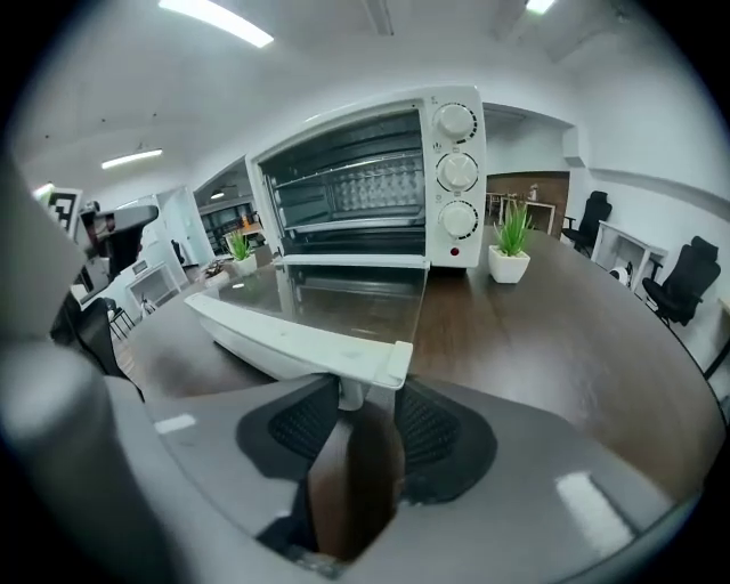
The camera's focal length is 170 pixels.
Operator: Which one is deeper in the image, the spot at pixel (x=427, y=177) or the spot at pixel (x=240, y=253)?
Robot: When the spot at pixel (x=240, y=253) and the spot at pixel (x=427, y=177) are compared by camera distance, the farther is the spot at pixel (x=240, y=253).
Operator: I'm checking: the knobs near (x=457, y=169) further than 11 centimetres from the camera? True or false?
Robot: True
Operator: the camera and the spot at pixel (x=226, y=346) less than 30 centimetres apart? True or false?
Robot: True
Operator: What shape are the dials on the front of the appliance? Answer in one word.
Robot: Round
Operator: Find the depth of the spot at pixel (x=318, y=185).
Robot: From where the picture was taken, the spot at pixel (x=318, y=185) is about 43.5 centimetres away.
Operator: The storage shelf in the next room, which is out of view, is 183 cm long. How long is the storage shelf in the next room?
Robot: The storage shelf in the next room is 183 cm long.
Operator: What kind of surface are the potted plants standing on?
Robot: A dark brown wooden table
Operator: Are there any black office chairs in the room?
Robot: Yes, there are black office chairs on the right side of the room.
